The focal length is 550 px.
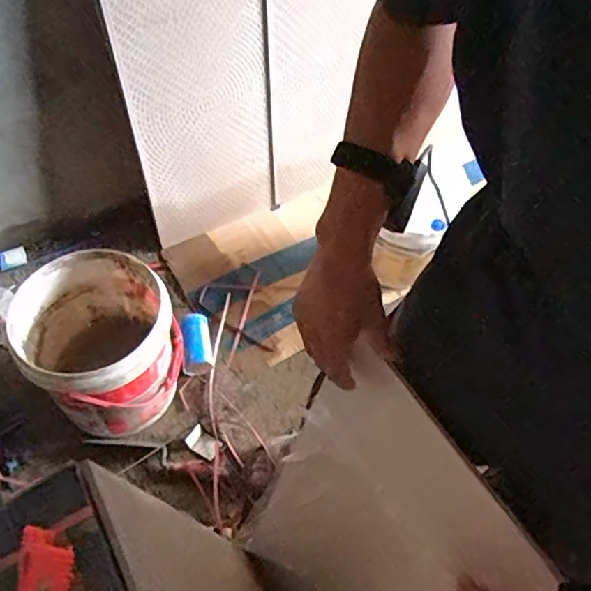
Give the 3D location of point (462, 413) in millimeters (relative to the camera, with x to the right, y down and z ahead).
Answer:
(142, 101, 477)

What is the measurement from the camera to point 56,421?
1.28 metres

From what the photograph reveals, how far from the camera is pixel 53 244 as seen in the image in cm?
155.5

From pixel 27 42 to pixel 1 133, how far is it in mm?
229

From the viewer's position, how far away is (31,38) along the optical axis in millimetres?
1080

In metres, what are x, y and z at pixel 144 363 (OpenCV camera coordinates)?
(-0.307, 0.137, 1.105)

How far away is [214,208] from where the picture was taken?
1577mm

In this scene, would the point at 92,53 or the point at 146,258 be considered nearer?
the point at 92,53

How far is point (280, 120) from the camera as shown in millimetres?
1524

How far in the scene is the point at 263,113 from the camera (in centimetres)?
147.4

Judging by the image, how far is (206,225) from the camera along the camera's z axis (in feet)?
5.25

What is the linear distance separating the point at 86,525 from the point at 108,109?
1.19 m

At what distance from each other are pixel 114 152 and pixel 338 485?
3.770ft

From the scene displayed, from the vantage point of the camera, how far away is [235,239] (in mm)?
1625

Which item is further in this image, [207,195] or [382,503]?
[207,195]

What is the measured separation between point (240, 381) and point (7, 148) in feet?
2.61

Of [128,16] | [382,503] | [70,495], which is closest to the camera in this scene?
[382,503]

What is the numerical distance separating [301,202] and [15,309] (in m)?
0.91

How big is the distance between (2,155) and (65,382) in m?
0.61

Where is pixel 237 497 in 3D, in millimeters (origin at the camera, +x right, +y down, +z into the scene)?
(-131, 451, 1235)

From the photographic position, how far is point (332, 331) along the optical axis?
20.64 inches

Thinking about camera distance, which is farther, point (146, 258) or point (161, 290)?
point (146, 258)

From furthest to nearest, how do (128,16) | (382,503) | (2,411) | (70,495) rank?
1. (2,411)
2. (70,495)
3. (128,16)
4. (382,503)
